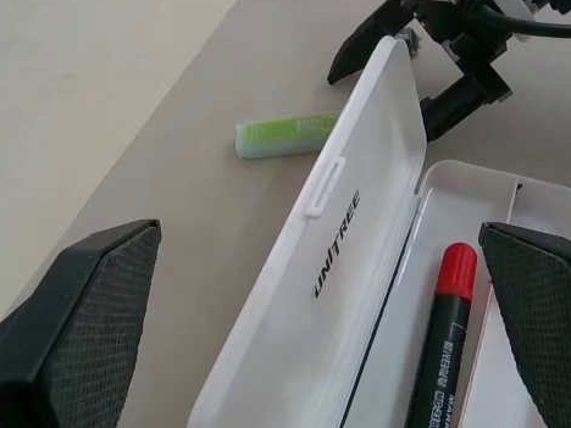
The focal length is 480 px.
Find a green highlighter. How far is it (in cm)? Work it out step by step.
Position in the image: (260, 139)
Opposite edges: (286, 118), (290, 153)
Apparent span = √((290 − 286)² + (153 − 118)²) = 35 px
Physical span ≈ 2.2 cm
Distance = focal length × physical span / apparent span = 480 × 2.2 / 35 = 30.2 cm
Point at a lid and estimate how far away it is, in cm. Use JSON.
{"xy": [328, 283], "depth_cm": 19.1}
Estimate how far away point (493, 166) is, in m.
0.26
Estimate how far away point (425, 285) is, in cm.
24.3
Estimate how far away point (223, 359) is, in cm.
13.5
